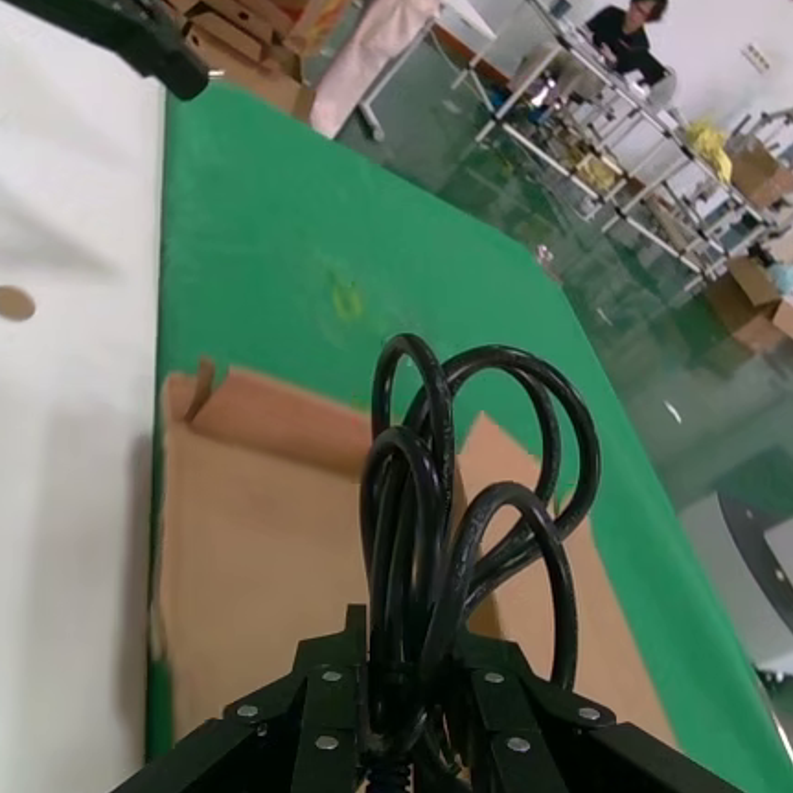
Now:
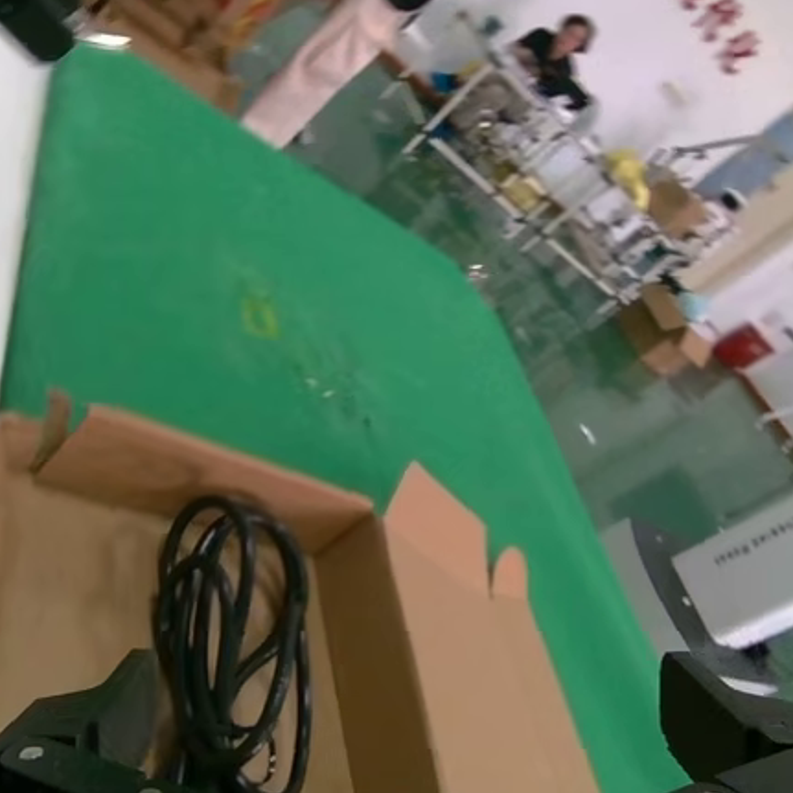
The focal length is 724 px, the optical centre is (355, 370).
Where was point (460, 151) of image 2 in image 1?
[533, 135]
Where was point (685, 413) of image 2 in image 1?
[782, 389]
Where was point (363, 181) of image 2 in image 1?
[437, 172]
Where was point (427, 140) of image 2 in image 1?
[499, 127]
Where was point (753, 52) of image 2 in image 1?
out of view
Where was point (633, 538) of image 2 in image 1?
[722, 514]
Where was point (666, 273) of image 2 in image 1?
[756, 245]
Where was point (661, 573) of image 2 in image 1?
[752, 548]
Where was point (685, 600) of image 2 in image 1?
[778, 574]
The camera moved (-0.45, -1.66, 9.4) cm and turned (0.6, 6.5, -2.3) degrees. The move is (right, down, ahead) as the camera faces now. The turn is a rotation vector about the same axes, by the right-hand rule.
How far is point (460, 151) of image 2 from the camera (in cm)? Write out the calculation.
In image 1: (533, 135)
Lens distortion: small
With the camera's turn undone = (533, 135) rotated by (-0.6, -6.5, 2.3) degrees = (456, 154)
Parallax in x = 456 - 460 = -4 px, too small to triangulate
Estimated depth ≈ 443.8 cm
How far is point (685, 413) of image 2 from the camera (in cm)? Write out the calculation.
In image 1: (782, 389)
Lens distortion: small
With the camera's turn undone = (782, 389) rotated by (-0.6, -6.5, 2.3) degrees = (677, 410)
Parallax in x = 677 - 685 = -8 px, too small to triangulate
Estimated depth ≈ 492.2 cm
